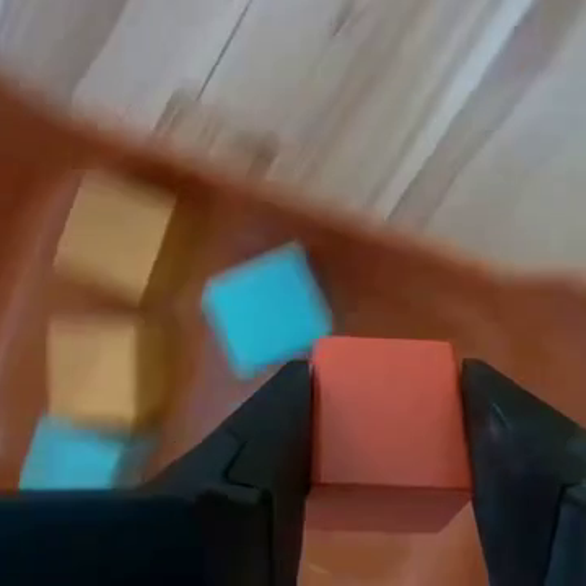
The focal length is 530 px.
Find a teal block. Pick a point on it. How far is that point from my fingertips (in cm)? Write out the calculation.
Where the fingertips would meet: pixel (384, 390), depth ~ 11.0 cm
Teal block: pixel (264, 306), depth ~ 15.5 cm
Ahead = object depth - fingertip depth = 15.5 - 11.0 = 4.5 cm
Right of the fingertips ~ -3.1 cm
Down from the fingertips ~ -1.6 cm
Straight-line distance = sqrt(ahead**2 + right**2 + down**2) = sqrt(4.5**2 + (-3.1)**2 + (-1.6)**2) = 5.7 cm
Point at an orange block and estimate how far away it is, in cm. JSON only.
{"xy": [391, 463], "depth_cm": 9.2}
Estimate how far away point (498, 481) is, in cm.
7.9
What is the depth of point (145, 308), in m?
0.190
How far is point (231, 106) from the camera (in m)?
0.188
